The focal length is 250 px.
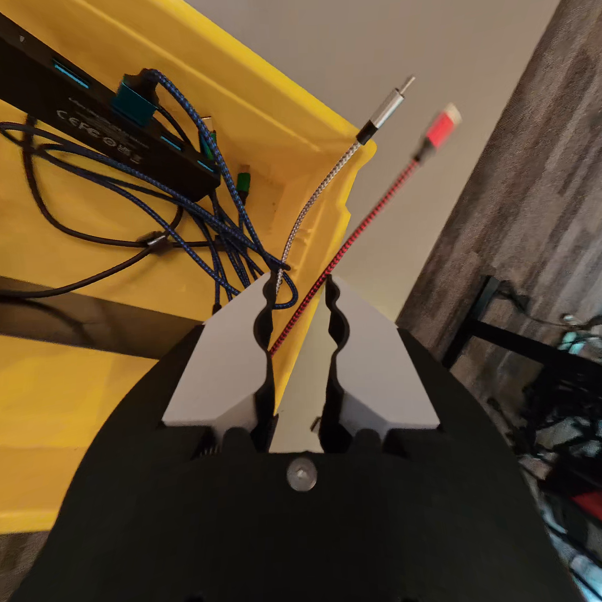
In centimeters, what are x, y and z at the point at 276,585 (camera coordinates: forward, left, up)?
(3.7, 0.4, -4.2)

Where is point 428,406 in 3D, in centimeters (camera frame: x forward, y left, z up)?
(6.7, -3.4, -2.8)

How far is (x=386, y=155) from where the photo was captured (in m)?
0.24

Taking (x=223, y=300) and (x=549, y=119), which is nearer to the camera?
(x=223, y=300)

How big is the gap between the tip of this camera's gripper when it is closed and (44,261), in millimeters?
174

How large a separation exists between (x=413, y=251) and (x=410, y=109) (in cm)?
13.2

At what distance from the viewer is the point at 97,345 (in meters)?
0.14

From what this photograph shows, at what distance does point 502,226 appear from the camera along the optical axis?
1283mm

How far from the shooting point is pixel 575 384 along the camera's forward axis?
1.73m

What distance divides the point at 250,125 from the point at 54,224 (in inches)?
5.36

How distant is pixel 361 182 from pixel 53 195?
23.2 cm

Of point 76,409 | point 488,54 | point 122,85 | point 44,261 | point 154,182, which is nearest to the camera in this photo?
point 122,85

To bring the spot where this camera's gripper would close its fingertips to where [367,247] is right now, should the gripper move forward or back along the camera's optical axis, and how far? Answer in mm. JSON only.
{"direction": "forward", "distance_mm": 103}

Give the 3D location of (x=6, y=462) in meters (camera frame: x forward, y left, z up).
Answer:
(0.185, 0.216, -0.118)

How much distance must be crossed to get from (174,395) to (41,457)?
23.5 cm

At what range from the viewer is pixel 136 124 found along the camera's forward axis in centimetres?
11.9

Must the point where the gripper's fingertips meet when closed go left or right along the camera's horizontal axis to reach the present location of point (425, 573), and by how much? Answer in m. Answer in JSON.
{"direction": "right", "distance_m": 0.018}

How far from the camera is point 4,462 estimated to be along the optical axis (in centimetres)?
18.4

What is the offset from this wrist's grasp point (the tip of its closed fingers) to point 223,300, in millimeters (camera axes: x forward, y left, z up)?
(64, 67, -15)

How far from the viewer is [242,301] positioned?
0.11 metres

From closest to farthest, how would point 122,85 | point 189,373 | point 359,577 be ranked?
point 359,577, point 189,373, point 122,85

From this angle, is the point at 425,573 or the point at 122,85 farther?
the point at 122,85

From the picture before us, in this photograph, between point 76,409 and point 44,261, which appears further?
point 76,409

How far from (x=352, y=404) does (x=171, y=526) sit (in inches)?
1.77

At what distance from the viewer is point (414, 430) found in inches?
2.43

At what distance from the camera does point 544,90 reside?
1136 mm

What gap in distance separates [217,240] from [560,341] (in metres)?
2.50
